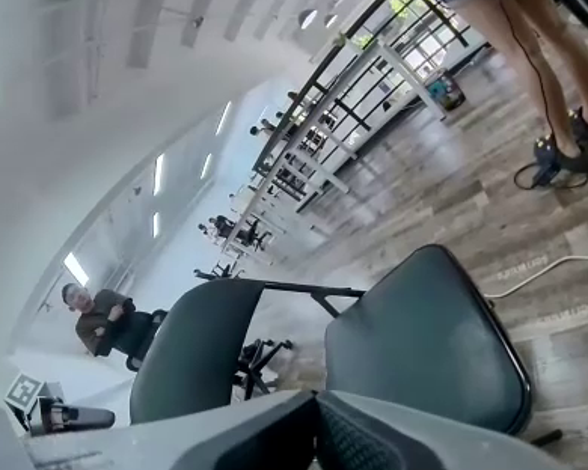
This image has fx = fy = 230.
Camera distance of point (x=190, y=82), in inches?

approx. 142.1 in

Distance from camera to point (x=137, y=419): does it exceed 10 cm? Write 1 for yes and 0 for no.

1

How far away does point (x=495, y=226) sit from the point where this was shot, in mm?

approx. 679 mm

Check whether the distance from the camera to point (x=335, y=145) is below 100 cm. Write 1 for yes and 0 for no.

0

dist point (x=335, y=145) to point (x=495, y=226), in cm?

approx. 254.8 cm

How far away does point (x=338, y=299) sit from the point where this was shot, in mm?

approx. 1343 mm

